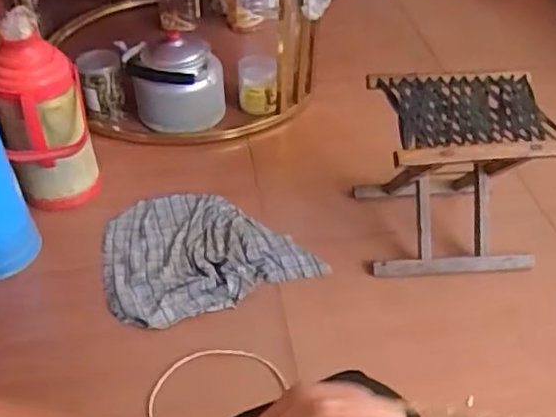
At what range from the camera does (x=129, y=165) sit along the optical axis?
4.584 ft

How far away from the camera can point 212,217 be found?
4.076ft

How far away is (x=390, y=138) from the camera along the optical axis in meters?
1.353

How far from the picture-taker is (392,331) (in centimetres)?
110.5

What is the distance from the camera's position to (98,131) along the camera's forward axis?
1432 millimetres

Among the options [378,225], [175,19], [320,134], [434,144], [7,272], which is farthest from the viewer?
[175,19]

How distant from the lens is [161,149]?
141.2 cm

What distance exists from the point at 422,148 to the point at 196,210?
1.608 feet

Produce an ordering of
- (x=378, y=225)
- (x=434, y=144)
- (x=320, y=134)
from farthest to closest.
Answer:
1. (x=320, y=134)
2. (x=378, y=225)
3. (x=434, y=144)

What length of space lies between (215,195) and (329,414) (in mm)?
988

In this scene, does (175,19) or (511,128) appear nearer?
(511,128)

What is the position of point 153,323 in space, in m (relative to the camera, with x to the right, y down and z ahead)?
(-0.212, 0.197, 1.080)

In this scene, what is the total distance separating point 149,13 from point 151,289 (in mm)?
956

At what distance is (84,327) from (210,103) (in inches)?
22.36

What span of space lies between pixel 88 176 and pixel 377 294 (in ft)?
2.068

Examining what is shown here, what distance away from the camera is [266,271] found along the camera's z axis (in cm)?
116.9

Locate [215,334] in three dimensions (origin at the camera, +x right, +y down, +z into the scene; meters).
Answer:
(-0.107, 0.215, 1.075)

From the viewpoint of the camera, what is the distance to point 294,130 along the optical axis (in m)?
1.461

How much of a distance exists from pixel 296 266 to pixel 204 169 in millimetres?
332

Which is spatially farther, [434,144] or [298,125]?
[298,125]

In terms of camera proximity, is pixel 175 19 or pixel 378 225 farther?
pixel 175 19

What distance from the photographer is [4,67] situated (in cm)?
110.5

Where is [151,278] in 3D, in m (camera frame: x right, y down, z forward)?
(-0.229, 0.127, 1.147)
